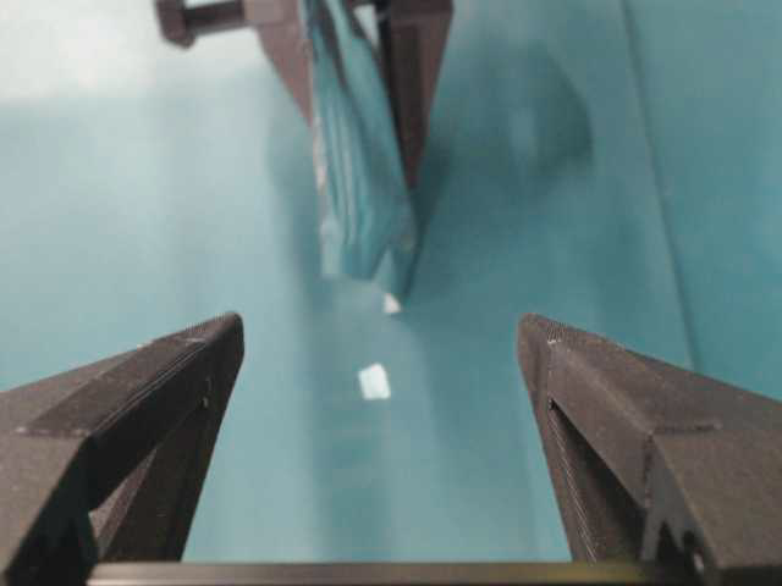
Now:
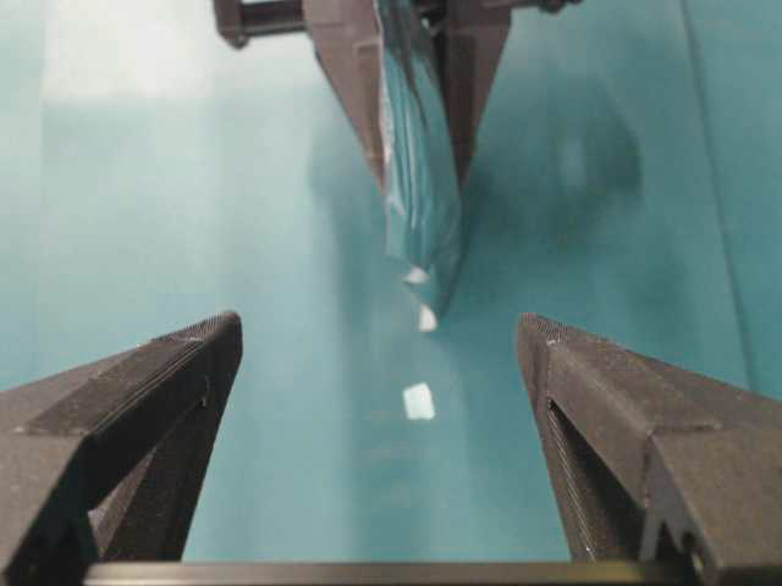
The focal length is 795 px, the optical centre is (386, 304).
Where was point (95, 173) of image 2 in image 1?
[42, 173]
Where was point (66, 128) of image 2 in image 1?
[8, 128]
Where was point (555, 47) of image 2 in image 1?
[499, 16]
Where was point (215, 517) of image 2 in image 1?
hidden
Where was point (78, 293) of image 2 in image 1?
[34, 296]
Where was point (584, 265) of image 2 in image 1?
[538, 237]
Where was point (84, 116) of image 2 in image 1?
[26, 114]
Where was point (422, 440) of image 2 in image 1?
[387, 420]
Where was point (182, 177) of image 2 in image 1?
[130, 171]
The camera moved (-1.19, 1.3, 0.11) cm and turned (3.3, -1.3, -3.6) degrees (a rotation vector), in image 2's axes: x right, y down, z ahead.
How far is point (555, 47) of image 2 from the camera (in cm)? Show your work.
In image 1: (499, 16)
Lens distortion: small
Without the rotation = (499, 16) rotated by (-3.3, 1.3, 3.6) degrees = (531, 74)
Parallax in y = 74 − 47 = 27 px
Pixels from centre = 74 − 304 = -230 px
Depth = (focal length × move down − pixels from centre × move ahead) ÷ parallax = (795 × 1.3 − (-230) × 0.11) ÷ 27 = (1033.5 − (-25.3)) ÷ 27 = 1058.8 ÷ 27 = 39.2 cm
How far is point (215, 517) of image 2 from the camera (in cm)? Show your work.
In image 1: hidden, so can't triangulate
Depth ≈ 36.3 cm
